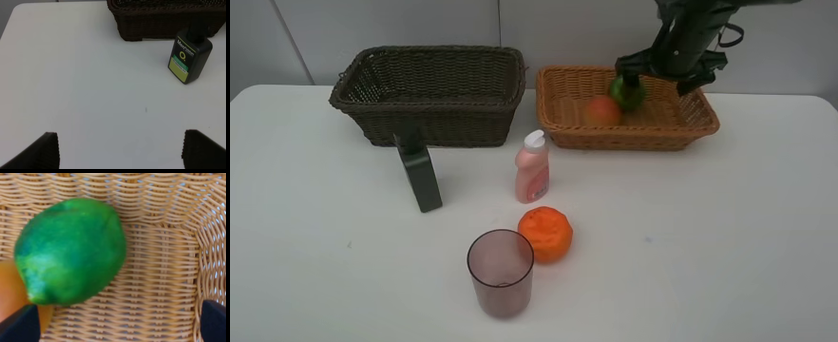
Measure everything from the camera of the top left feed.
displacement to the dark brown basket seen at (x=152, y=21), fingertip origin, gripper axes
right: 8.0 cm, up: 2.2 cm, forward: 37.9 cm

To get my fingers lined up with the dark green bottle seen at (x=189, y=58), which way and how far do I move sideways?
right: 13.0 cm

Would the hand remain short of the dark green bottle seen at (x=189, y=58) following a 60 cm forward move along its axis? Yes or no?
no

